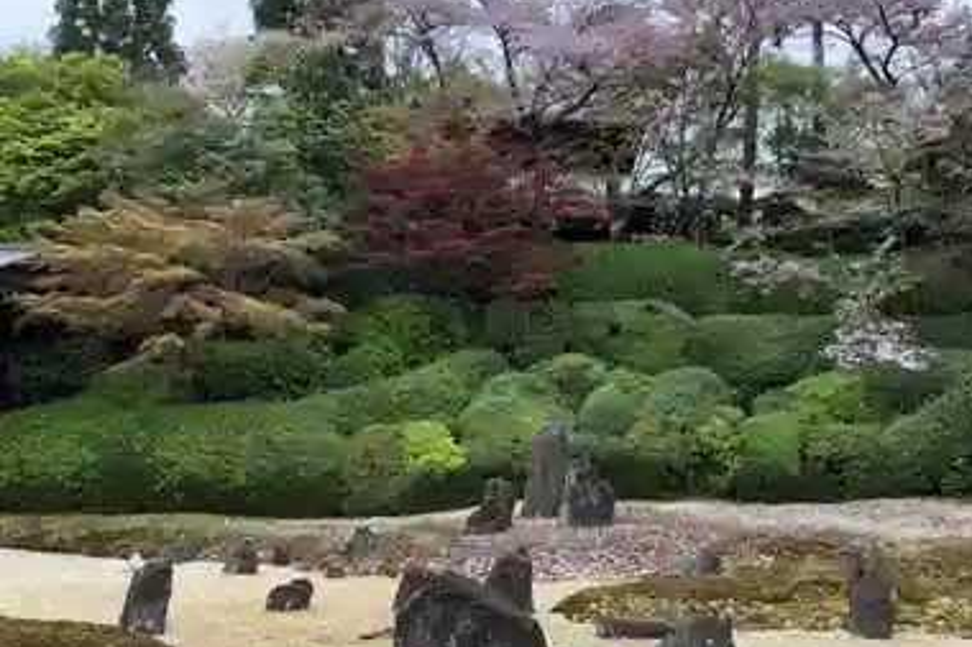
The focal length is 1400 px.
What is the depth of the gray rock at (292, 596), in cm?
1150.8
